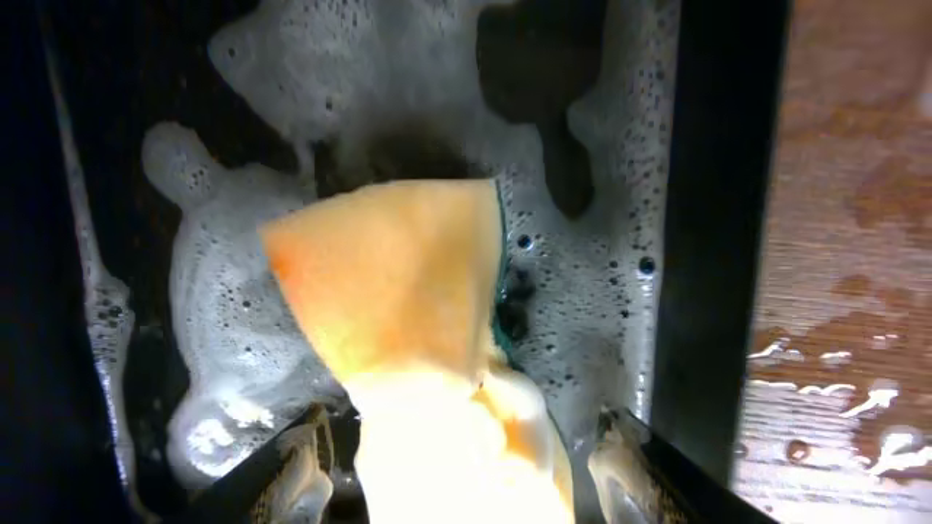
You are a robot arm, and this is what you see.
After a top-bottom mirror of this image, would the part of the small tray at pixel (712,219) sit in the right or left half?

right

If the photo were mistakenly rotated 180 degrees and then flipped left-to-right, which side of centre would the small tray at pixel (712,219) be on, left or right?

right

